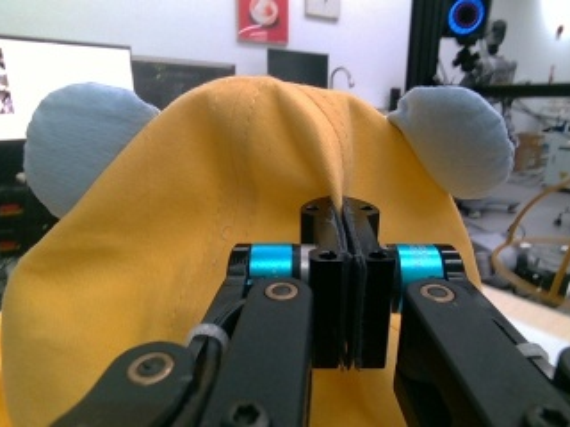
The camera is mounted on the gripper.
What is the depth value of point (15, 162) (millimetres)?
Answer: Point (15, 162) sits about 2388 mm away.
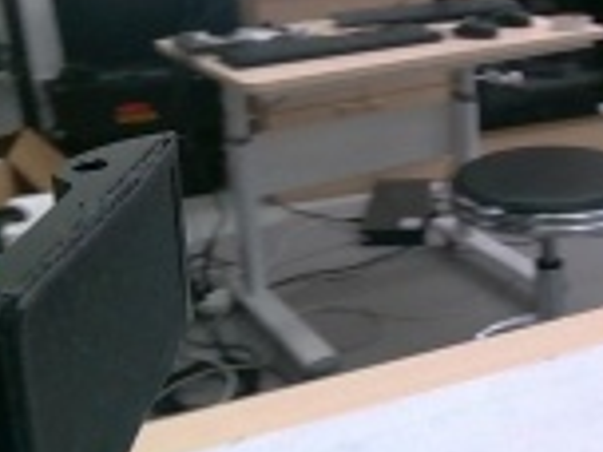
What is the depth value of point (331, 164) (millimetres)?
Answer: Point (331, 164) sits about 1948 mm away.
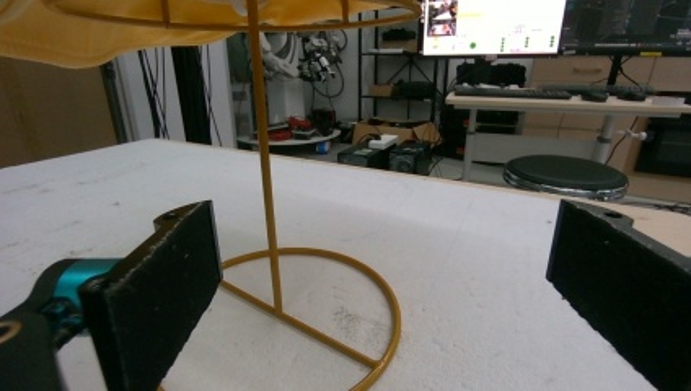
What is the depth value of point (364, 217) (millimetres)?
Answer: Point (364, 217) sits about 369 mm away.
